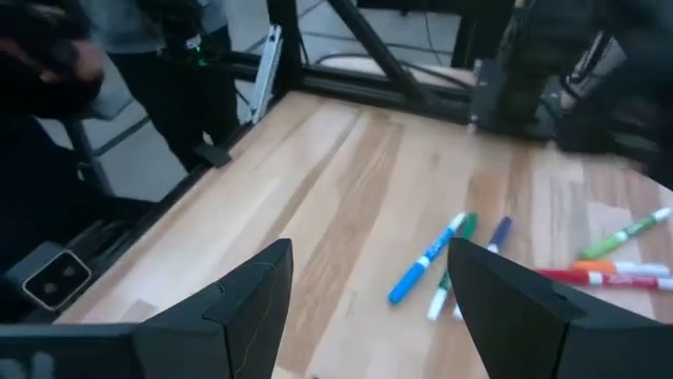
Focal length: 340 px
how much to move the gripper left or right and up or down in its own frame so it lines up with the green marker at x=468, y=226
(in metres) Right: 0.129 metres; down: 0.109 metres.
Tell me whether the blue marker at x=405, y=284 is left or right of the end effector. Right.
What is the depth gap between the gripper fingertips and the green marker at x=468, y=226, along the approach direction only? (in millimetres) About 233 millimetres.
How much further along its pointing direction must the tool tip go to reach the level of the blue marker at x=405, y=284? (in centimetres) About 16.8 centimetres.
